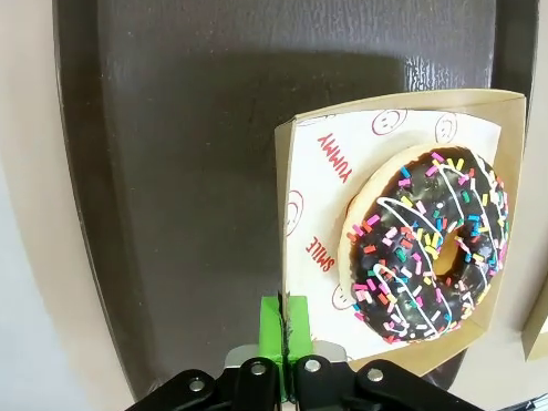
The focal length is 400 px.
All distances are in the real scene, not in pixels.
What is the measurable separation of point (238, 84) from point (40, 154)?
144 millimetres

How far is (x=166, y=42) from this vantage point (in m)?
0.216

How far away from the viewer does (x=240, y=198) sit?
0.854 feet

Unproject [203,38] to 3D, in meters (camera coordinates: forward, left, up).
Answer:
(0.216, 0.041, 0.097)

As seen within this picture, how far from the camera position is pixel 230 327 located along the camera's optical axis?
1.001ft

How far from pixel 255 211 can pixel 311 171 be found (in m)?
0.125

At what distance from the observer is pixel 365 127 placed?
0.475 ft

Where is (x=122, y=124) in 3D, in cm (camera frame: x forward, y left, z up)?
(23.4, 9.4, 5.0)

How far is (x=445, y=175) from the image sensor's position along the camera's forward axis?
147mm

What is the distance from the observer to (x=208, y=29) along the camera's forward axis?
215 mm

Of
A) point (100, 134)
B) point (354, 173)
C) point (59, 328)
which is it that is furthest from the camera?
point (59, 328)

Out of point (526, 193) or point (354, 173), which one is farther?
point (526, 193)

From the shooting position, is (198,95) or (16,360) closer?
(198,95)

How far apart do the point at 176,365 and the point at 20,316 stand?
0.488 ft

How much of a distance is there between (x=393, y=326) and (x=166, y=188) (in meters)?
0.165

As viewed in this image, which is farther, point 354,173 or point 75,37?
point 75,37

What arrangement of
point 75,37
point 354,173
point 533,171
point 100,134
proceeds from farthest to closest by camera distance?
point 533,171, point 100,134, point 75,37, point 354,173

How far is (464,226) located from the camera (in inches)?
6.19

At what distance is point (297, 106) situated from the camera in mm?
237

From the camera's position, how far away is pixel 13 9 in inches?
7.78

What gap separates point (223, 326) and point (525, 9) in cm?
31.4

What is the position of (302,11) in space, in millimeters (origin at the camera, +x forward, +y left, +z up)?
(213, -16, 112)

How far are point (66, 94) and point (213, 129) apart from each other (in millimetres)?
91
